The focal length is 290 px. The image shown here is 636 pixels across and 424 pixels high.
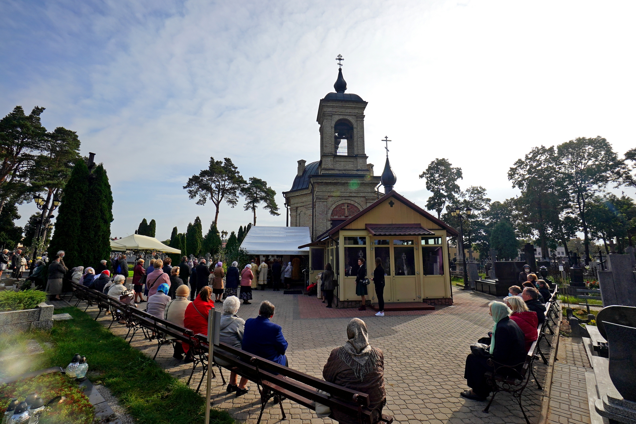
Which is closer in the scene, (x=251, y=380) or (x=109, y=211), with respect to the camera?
(x=251, y=380)

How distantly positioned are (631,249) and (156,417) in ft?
84.1

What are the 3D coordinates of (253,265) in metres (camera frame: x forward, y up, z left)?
(16.30, -3.02, 3.66)

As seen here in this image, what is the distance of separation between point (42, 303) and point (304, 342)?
5.98 m

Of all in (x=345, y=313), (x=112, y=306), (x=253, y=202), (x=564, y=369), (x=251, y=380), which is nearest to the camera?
(x=251, y=380)

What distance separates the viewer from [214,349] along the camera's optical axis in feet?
13.4

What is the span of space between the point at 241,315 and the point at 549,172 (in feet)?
124

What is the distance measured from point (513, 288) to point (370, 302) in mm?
5786

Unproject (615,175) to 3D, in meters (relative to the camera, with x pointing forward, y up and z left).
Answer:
(32.12, 4.04, -33.17)

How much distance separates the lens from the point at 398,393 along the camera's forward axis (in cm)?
423

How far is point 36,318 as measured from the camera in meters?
6.16

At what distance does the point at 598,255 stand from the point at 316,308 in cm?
1666

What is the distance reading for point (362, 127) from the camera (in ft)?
80.7

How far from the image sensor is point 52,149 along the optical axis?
89.0ft

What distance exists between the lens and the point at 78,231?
11.9 m

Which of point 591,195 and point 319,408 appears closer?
point 319,408

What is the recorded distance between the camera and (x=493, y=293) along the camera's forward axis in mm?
14891

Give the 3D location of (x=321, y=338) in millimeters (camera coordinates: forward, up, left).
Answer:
(7043, -3098, -89)

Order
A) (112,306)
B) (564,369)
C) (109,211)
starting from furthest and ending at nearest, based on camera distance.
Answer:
(109,211)
(112,306)
(564,369)

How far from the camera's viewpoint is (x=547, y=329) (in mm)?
8266

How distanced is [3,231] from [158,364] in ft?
175

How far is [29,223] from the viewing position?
4381 centimetres

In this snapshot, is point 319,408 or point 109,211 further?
point 109,211
